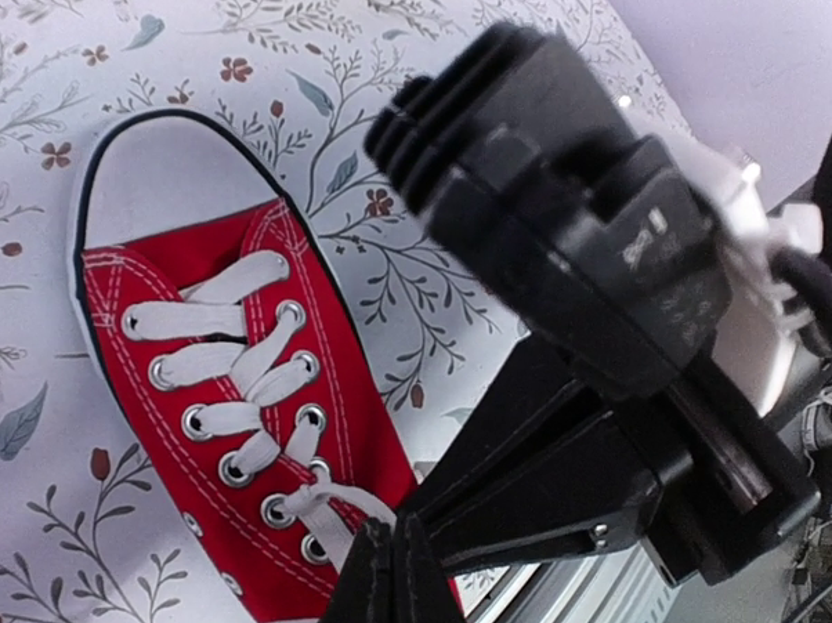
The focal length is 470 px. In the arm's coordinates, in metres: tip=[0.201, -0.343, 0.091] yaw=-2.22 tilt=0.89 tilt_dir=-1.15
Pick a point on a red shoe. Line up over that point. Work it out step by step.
Red shoe: pixel (219, 328)
Going straight down, the gripper lands at: (342, 518)
Offset right in the picture: about -0.033 m
Offset up in the picture: about 0.052 m
Picture right, in the arm's axes = (cos(yaw), sin(yaw)) = (cos(-2.22), sin(-2.22)) = (-0.605, -0.797)
Picture up, in the arm's axes = (-sin(yaw), cos(yaw)) = (0.797, -0.605)
Move = offset right * picture right + offset up * picture up = -0.033 * (-0.605, -0.797) + 0.052 * (0.797, -0.605) = (0.061, -0.005) m
New position = tip + move = (0.201, -0.343) + (0.061, -0.005) = (0.262, -0.348) m
Length of the move = sqrt(0.061^2 + (-0.005)^2) = 0.061 m
Lined up already (within 0.02 m)? 0.061 >= 0.02, so no
